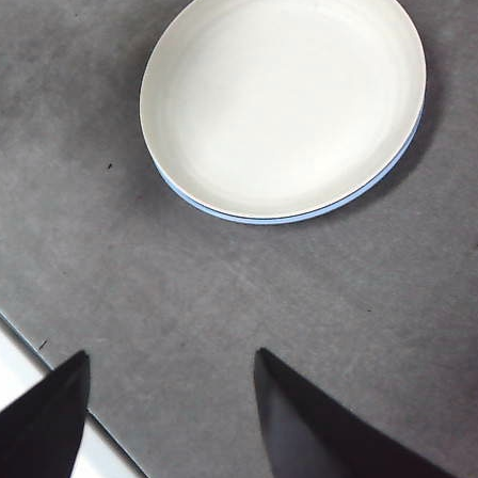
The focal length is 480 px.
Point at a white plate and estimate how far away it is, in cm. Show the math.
Position in the image: (281, 101)
Opposite edges: (140, 109), (420, 109)
Size in pixels = 420 - 140 = 280 px
Actual size: about 19.9 cm
Depth = focal length * actual size / size in pixels = 480 * 19.9 / 280 = 34.1 cm
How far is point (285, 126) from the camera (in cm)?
36.4
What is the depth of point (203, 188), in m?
0.360
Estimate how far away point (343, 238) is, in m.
0.332
